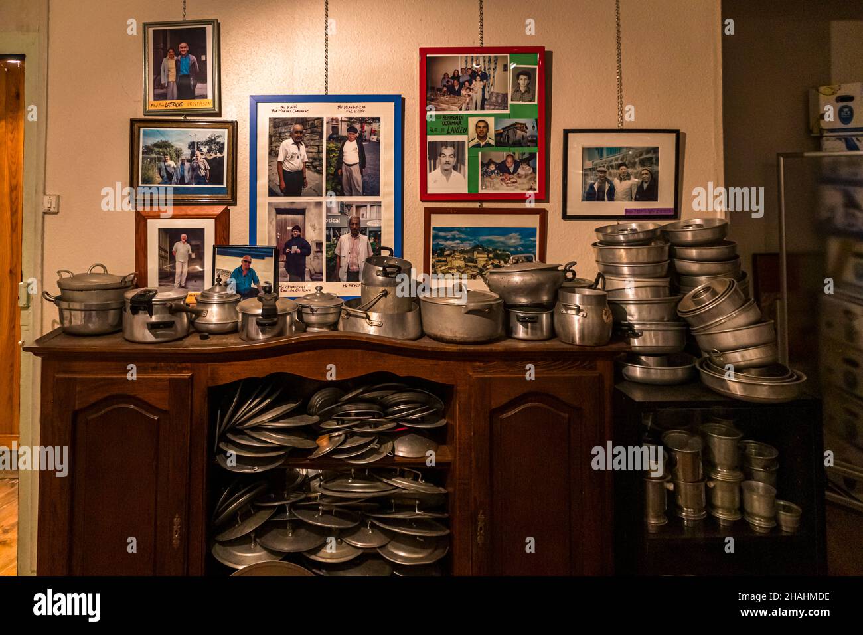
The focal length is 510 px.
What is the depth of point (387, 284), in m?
1.82
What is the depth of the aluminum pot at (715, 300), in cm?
178.3
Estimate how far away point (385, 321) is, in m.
1.79
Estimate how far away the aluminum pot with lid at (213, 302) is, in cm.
182.9
